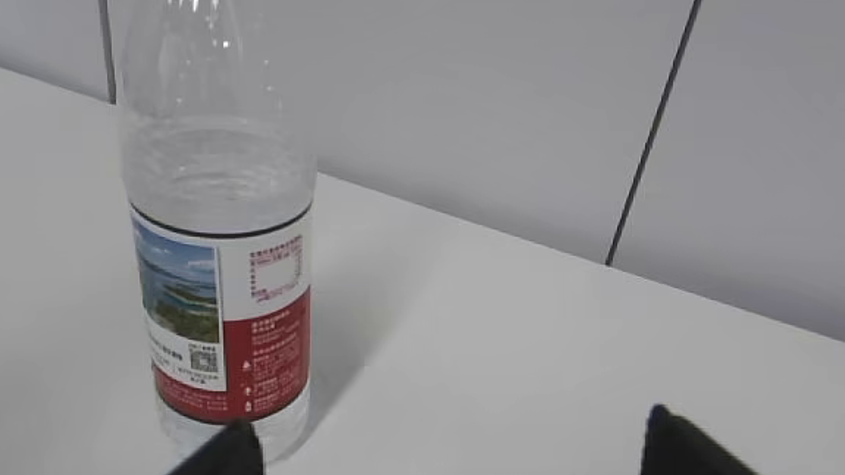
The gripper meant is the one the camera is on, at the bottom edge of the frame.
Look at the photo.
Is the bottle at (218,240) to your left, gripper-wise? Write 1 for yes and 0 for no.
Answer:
1
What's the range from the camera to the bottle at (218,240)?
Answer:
24.0 cm
